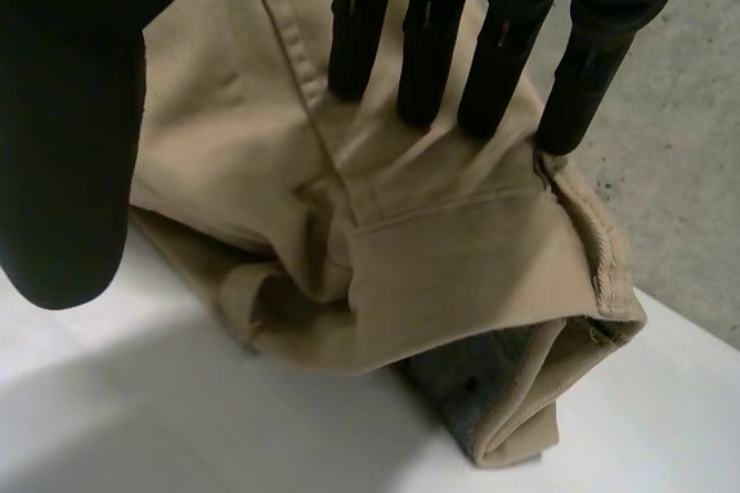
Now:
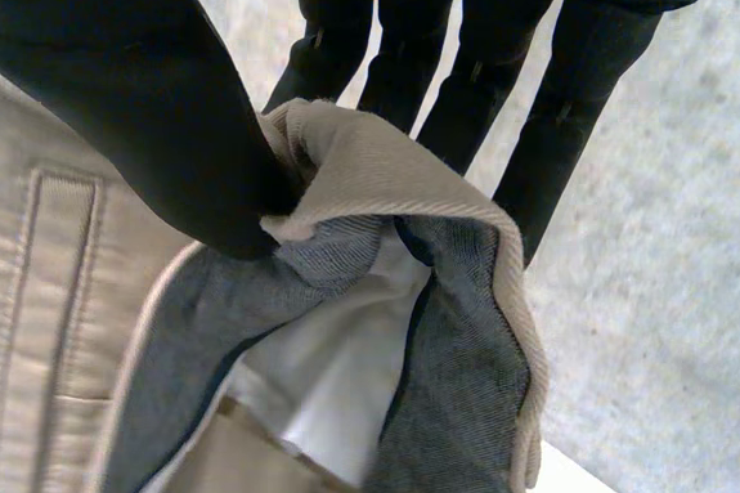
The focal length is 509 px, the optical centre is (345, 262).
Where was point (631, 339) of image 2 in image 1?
[708, 150]
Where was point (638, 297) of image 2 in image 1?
[725, 105]
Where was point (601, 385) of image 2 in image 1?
[669, 202]
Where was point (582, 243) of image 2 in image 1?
[668, 49]
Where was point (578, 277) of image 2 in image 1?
[658, 85]
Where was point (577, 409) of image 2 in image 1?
[639, 229]
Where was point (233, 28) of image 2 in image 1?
out of view
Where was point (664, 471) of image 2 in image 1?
[723, 283]
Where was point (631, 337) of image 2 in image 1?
[709, 148]
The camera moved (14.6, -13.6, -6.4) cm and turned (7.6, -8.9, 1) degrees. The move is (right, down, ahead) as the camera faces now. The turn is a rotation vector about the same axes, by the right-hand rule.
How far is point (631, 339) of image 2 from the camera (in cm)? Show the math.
Same point in image 1: (708, 150)
Lens distortion: small
With the camera's turn undone = (708, 150) rotated by (-7.6, 8.9, -1) degrees = (831, 201)
Parallax in x = 831 - 631 = 200 px
Pixels from centre = 831 - 345 = 486 px
Depth = (focal length * move right - pixels from centre * move ahead) / parallax = (509 * 14.6 - 486 * (-6.4)) / 200 = (7431.4 - (-3110.4)) / 200 = 10541.8 / 200 = 52.7 cm
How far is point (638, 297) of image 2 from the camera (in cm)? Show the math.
Same point in image 1: (725, 105)
Lens distortion: small
With the camera's turn undone = (725, 105) rotated by (-7.6, 8.9, -1) degrees = (845, 152)
Parallax in x = 845 - 638 = 207 px
Pixels from centre = 845 - 345 = 500 px
Depth = (focal length * move right - pixels from centre * move ahead) / parallax = (509 * 14.6 - 500 * (-6.4)) / 207 = (7431.4 - (-3200)) / 207 = 10631.4 / 207 = 51.4 cm
